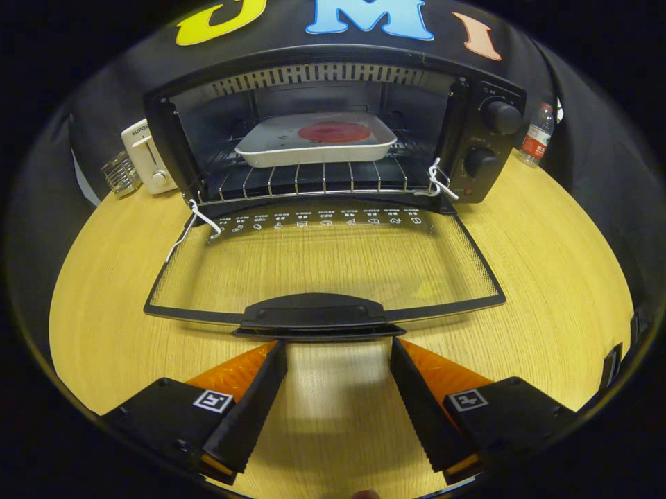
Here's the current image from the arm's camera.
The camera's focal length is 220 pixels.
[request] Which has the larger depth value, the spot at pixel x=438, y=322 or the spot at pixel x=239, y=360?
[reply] the spot at pixel x=438, y=322
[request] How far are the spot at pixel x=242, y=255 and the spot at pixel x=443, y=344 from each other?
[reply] approximately 0.176 meters
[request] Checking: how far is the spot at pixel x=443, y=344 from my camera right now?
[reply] approximately 0.127 meters
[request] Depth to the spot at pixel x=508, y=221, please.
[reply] approximately 0.215 meters
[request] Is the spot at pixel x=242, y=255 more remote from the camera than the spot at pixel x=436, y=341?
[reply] yep
